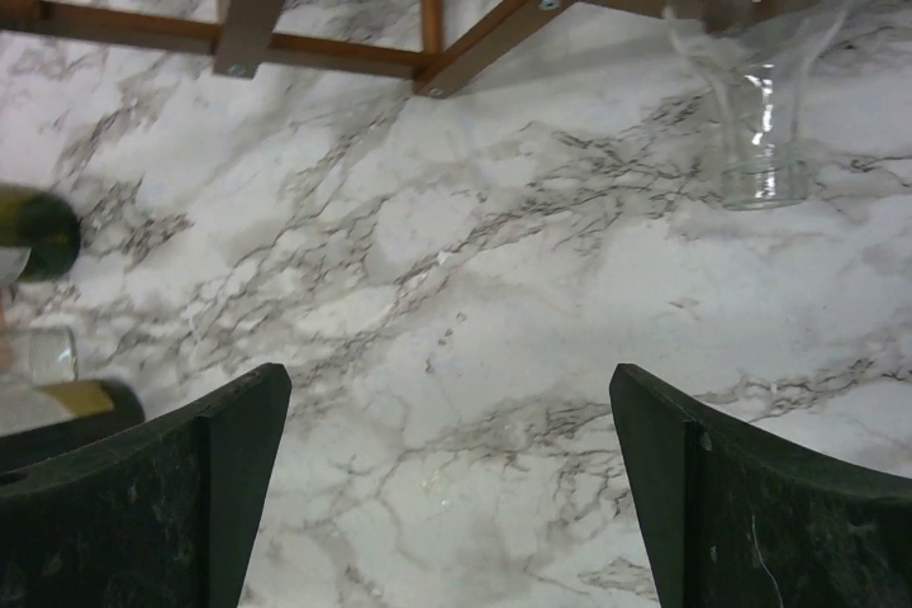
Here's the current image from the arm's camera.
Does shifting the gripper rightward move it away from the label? Yes
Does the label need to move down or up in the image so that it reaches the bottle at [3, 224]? Up
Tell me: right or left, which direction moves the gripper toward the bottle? Left
